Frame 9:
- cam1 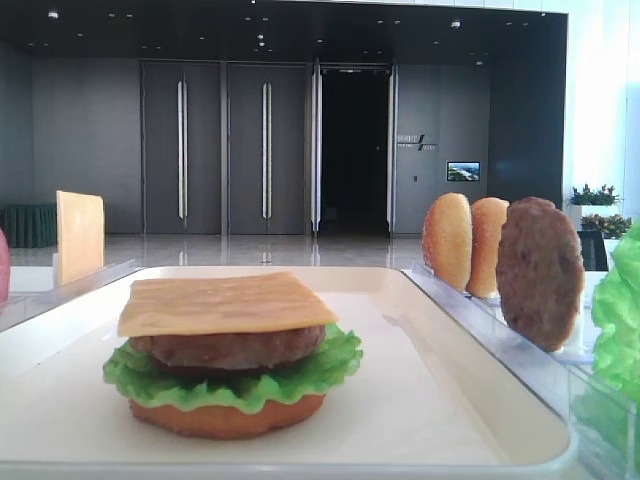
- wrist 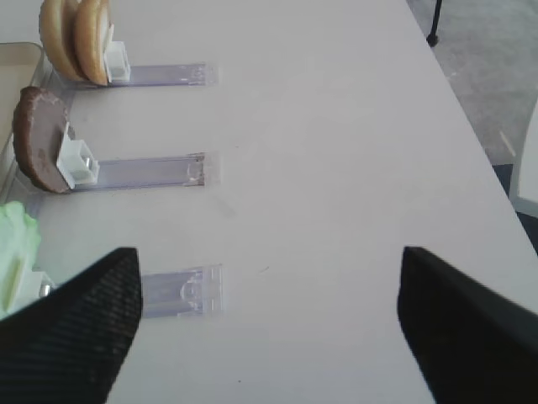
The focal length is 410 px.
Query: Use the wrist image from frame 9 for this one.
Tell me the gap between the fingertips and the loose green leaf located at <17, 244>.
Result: 0.234 m, roughly.
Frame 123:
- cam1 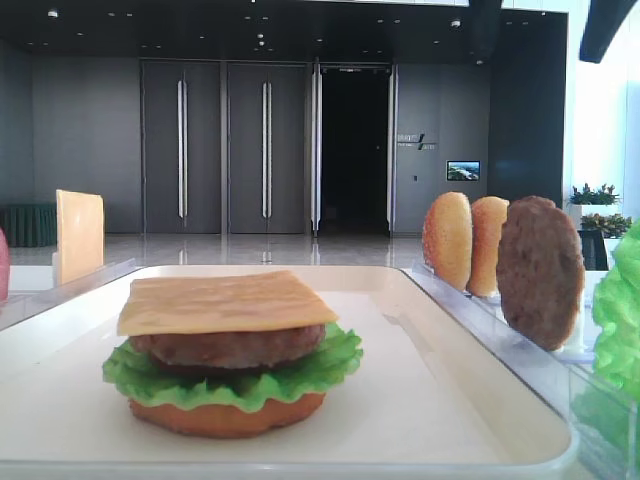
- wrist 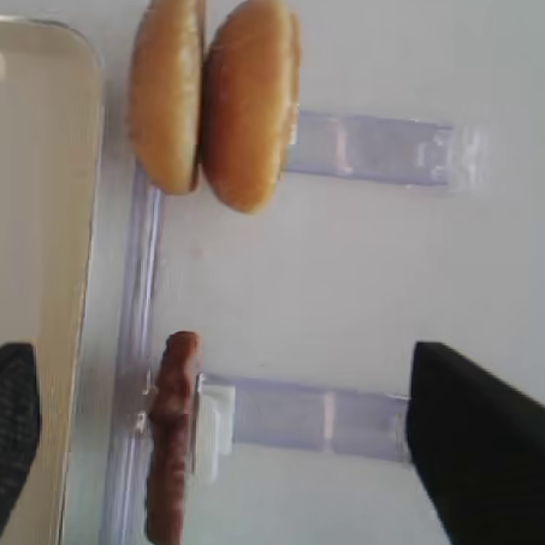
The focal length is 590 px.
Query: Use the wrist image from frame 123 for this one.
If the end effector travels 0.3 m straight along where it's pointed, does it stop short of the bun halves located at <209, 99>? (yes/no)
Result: no
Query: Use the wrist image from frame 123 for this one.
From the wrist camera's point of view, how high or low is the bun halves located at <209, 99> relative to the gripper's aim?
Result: Looks like 0.042 m up.
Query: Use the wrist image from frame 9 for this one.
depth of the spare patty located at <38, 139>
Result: Maybe 0.327 m.
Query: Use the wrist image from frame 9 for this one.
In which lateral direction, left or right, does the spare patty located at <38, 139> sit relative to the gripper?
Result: My answer: left.
